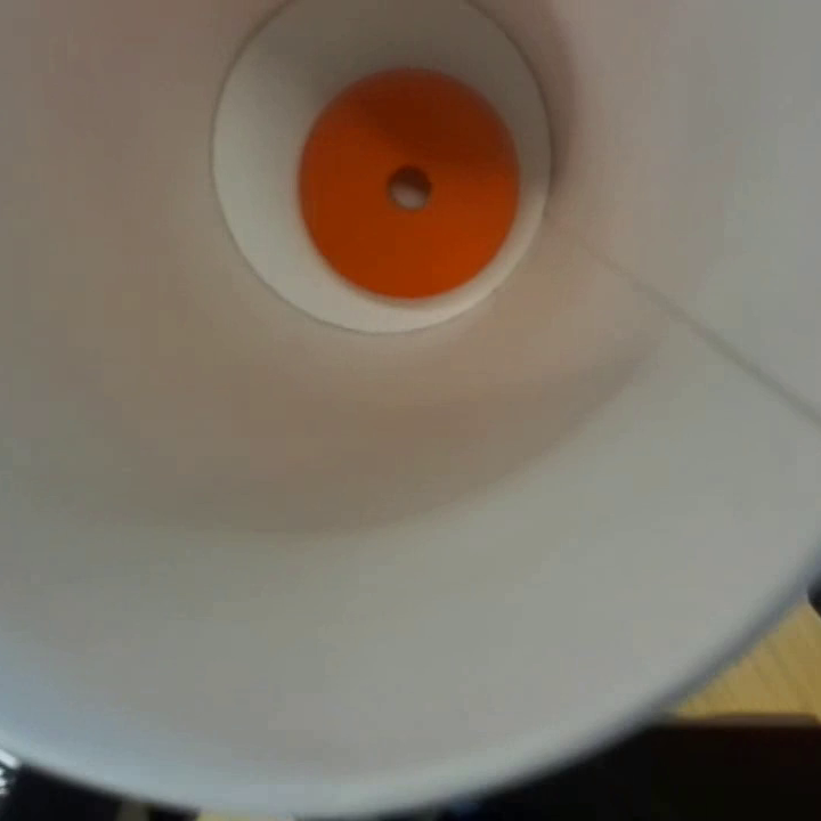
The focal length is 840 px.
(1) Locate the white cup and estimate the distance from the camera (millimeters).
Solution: (273, 594), 83 mm
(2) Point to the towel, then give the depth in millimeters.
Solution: I can't see the towel here.
